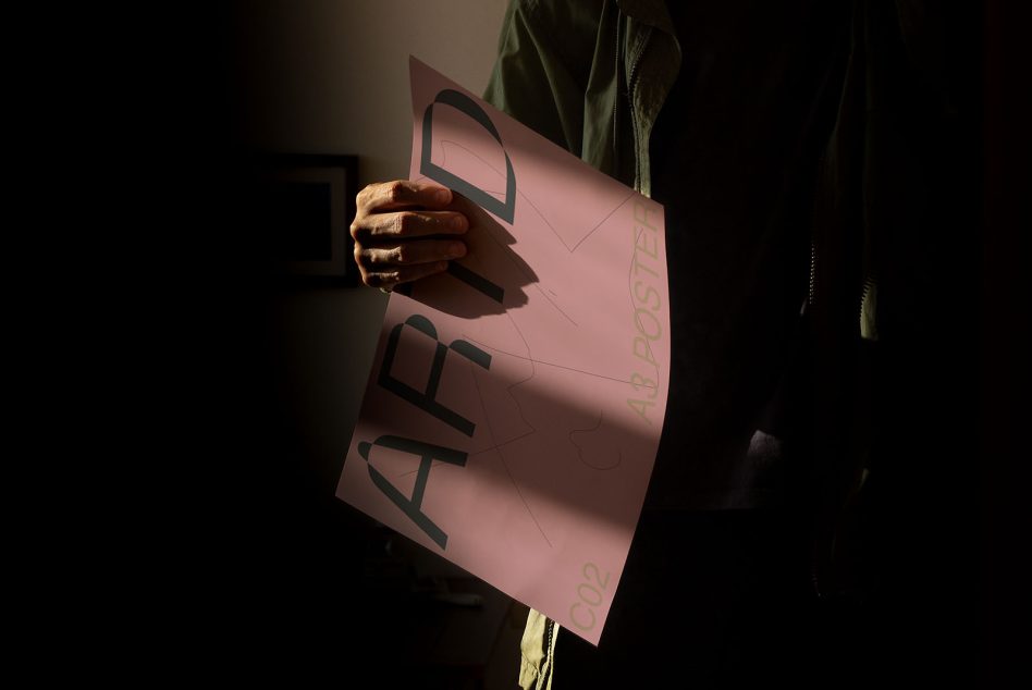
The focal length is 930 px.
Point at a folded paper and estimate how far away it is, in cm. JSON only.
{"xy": [520, 368], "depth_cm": 82.1}
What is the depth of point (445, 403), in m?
0.845
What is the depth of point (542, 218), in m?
0.817
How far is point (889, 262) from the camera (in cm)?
90.0
